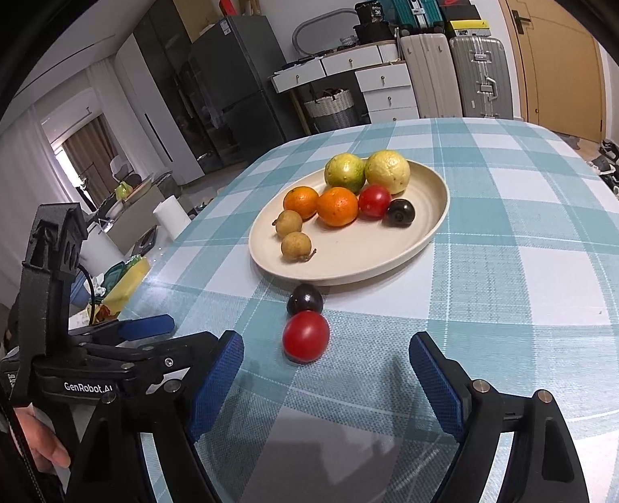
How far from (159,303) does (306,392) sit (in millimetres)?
244

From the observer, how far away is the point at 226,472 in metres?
0.104

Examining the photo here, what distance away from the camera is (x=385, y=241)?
0.203 m

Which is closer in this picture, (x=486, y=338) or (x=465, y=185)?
(x=486, y=338)

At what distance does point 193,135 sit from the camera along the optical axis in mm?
2382

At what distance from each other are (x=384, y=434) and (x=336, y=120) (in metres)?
1.865

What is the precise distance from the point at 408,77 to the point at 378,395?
1.708m

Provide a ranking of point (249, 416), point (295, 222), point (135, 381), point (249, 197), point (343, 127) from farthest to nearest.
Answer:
point (343, 127)
point (249, 197)
point (295, 222)
point (249, 416)
point (135, 381)

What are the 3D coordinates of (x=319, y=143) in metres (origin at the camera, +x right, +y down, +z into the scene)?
(0.019, -0.241, 0.514)

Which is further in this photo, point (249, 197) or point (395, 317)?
point (249, 197)

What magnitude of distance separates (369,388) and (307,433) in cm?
4.6

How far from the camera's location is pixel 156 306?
0.278 meters

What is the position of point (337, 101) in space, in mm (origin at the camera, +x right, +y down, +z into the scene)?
(175, -1069, 1517)

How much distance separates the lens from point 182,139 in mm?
2447

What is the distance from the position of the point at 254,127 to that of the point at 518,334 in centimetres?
222.2

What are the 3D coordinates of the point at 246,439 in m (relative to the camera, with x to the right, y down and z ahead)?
(-0.043, 0.119, 0.121)

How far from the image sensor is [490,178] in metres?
0.222

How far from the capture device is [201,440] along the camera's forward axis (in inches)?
5.00

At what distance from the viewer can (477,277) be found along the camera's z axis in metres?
0.146

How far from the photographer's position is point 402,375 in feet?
0.398

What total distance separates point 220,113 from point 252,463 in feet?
8.549

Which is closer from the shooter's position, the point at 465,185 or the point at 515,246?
the point at 515,246

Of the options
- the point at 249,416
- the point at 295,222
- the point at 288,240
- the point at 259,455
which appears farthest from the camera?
the point at 295,222
